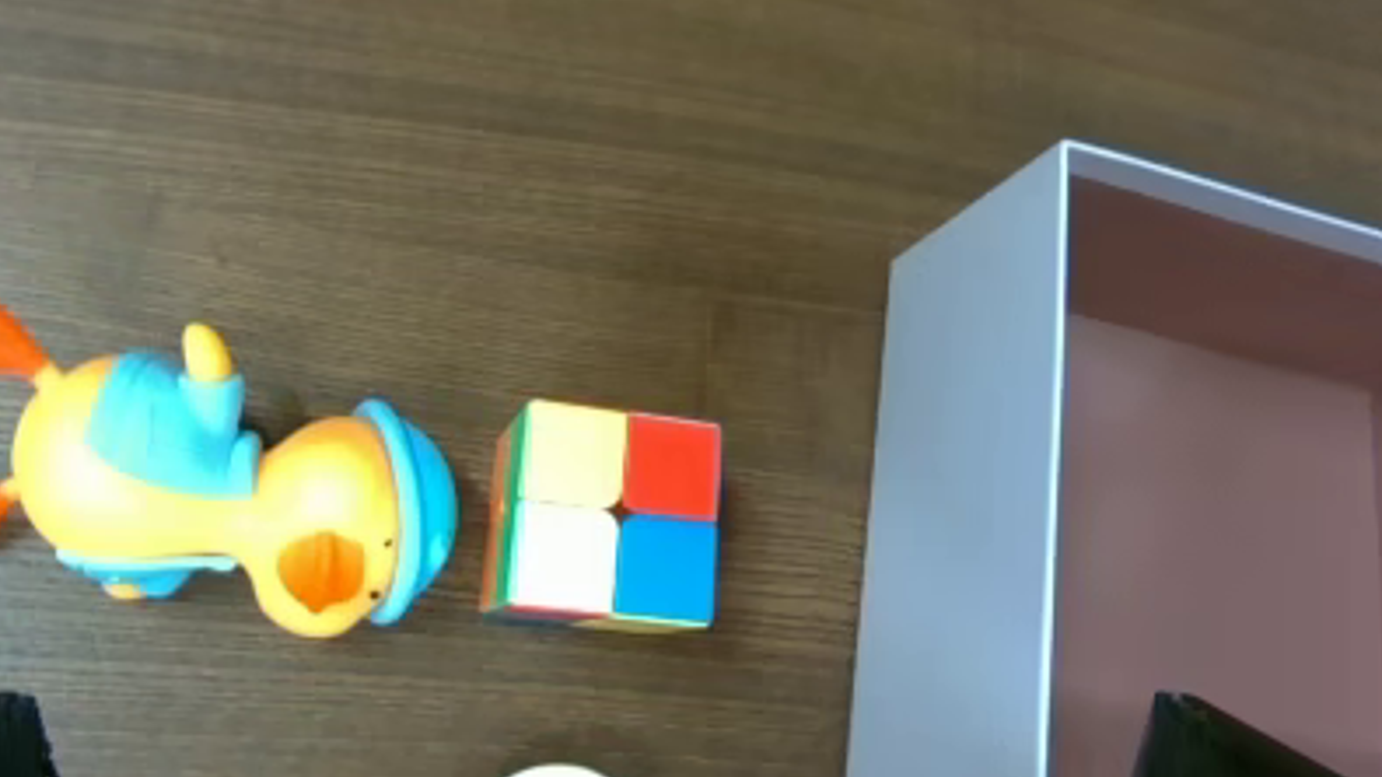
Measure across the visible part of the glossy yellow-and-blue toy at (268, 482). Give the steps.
Real size ≈ 10.0 cm
Edge pixels: (17, 431), (453, 521)
Size in pixels = √((453 − 17)² + (521 − 431)²) = 445 px
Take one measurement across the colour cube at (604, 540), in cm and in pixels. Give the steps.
Real size ≈ 5.1 cm
Edge pixels: (596, 624), (618, 411)
Size in pixels = √((618 − 596)² + (624 − 411)²) = 214 px
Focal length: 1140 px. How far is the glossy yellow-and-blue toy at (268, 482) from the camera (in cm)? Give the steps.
Depth = focal length × real size ÷ size in pixels = 1140 × 10.0 ÷ 445 = 25.6 cm
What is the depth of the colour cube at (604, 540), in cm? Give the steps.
Depth = focal length × real size ÷ size in pixels = 1140 × 5.1 ÷ 214 = 27.2 cm
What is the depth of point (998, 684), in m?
0.253
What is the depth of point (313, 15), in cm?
34.5
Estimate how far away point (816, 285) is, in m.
0.360
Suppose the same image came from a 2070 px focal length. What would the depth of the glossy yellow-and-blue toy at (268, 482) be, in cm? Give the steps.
Depth = focal length × real size ÷ size in pixels = 2070 × 10.0 ÷ 445 = 46.5 cm
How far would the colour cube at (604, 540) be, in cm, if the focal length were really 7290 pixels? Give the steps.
Depth = focal length × real size ÷ size in pixels = 7290 × 5.1 ÷ 214 = 173.7 cm
